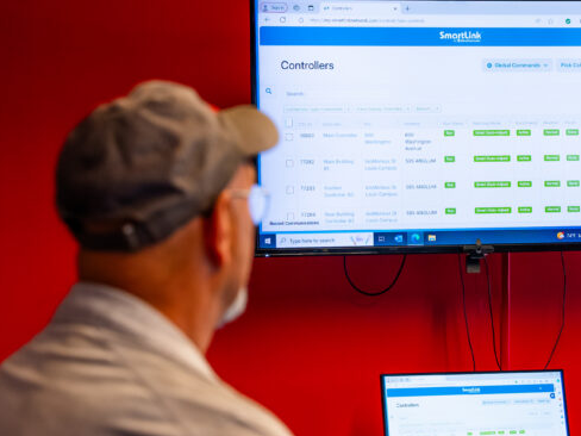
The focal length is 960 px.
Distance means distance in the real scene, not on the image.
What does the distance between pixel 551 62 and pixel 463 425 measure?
111 centimetres

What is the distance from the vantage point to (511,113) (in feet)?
9.19

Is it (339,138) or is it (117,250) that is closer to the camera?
(117,250)

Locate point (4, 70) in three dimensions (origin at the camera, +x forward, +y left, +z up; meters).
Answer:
(2.97, 0.87, 0.45)

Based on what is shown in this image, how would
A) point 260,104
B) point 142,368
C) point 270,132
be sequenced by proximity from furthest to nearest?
point 260,104, point 270,132, point 142,368

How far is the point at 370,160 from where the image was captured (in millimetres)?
2767

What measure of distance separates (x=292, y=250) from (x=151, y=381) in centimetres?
174

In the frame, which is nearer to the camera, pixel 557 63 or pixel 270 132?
pixel 270 132

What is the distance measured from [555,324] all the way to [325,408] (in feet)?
2.56

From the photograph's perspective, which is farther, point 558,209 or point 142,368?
point 558,209

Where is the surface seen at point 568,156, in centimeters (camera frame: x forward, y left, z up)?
(280, -82, 18)

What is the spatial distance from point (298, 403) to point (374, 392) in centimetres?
24

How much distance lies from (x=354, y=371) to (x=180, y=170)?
1.93m

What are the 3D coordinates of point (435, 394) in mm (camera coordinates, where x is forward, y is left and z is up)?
(2777, -422, -516)

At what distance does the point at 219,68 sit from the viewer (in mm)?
3005

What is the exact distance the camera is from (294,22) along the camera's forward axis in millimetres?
2781

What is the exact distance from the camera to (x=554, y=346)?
300 centimetres

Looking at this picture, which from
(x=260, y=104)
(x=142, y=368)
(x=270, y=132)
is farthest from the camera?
(x=260, y=104)

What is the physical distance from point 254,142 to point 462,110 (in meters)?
1.66

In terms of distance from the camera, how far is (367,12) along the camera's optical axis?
2800mm

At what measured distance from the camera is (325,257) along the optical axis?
2990mm

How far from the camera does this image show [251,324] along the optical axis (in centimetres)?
295

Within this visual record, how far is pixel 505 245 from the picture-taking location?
2.78 metres
